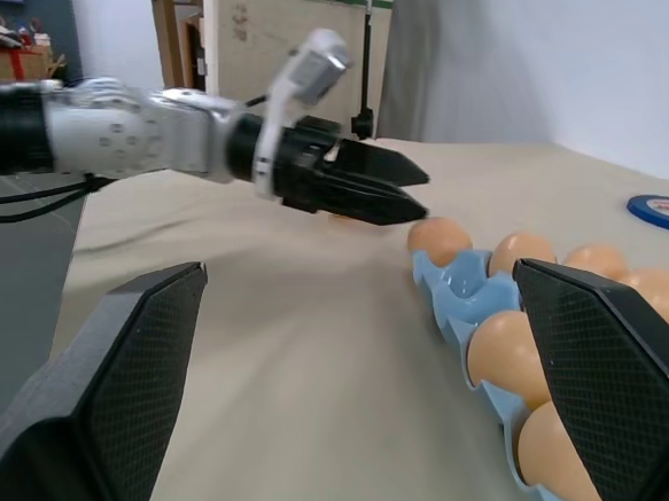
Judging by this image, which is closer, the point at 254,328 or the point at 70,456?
the point at 70,456

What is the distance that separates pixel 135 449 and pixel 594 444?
0.073 m

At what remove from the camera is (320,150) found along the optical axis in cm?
29.5

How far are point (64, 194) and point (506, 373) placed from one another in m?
0.332

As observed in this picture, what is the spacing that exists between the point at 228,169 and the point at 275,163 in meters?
0.043

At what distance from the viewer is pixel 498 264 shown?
0.282m

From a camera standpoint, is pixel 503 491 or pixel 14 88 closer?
pixel 503 491

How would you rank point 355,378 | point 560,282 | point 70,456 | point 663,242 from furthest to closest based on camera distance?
point 663,242 > point 355,378 > point 560,282 > point 70,456

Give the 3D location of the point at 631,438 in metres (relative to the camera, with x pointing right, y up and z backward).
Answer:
(0.043, -0.027, -0.065)

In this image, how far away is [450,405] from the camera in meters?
0.222

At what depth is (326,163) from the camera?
0.964 feet

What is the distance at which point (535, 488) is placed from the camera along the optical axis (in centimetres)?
15.8

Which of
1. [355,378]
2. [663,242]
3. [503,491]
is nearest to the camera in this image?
[503,491]

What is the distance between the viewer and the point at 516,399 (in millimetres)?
185

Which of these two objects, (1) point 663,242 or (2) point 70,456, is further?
(1) point 663,242

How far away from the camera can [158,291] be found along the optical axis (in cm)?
8.0

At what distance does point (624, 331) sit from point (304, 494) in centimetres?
14.8

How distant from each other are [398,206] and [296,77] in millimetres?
106

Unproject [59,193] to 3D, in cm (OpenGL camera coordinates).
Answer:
(-18.8, 3.9, -30.9)

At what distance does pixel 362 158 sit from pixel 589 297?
27.9 cm

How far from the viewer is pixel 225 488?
0.176 m

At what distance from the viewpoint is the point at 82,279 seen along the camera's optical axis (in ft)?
1.026

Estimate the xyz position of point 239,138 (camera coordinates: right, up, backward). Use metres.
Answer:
(-0.064, 0.075, -0.305)
